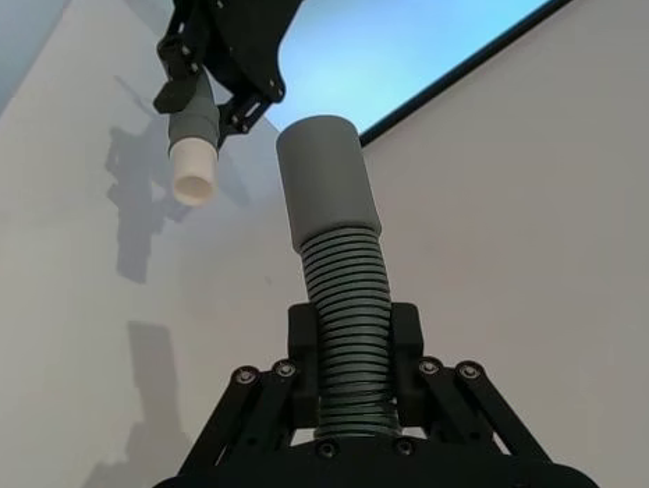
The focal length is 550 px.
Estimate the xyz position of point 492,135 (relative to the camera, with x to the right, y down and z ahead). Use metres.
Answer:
(0.289, -0.186, 0.939)

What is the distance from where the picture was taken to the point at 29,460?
0.790 feet

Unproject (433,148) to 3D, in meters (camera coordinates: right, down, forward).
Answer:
(0.205, -0.179, 1.026)

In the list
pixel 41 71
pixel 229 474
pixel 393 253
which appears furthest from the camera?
pixel 393 253

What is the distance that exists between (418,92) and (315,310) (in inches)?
40.32

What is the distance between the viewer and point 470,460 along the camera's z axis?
11.3 centimetres

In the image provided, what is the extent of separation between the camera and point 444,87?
1086mm

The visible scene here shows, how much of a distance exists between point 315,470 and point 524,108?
36.14 inches

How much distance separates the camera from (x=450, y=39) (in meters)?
1.042

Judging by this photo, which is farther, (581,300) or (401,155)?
(401,155)

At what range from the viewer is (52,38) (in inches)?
18.98

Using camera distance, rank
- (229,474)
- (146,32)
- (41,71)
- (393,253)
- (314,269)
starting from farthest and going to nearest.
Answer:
(393,253), (146,32), (41,71), (314,269), (229,474)

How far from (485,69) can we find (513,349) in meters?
0.570

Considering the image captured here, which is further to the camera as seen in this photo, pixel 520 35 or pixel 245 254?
pixel 520 35

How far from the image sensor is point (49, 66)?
457 millimetres

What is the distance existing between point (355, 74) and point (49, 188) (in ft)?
2.668

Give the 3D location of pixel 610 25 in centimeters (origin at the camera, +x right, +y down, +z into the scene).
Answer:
(46.3, -35.3, 87.6)

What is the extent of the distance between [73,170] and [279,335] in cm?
22.9

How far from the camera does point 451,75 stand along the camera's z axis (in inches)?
42.32

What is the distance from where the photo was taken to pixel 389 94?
112.7 cm

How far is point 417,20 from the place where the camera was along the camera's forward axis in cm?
100.4

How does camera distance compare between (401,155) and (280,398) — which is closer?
(280,398)

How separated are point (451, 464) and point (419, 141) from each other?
996 mm
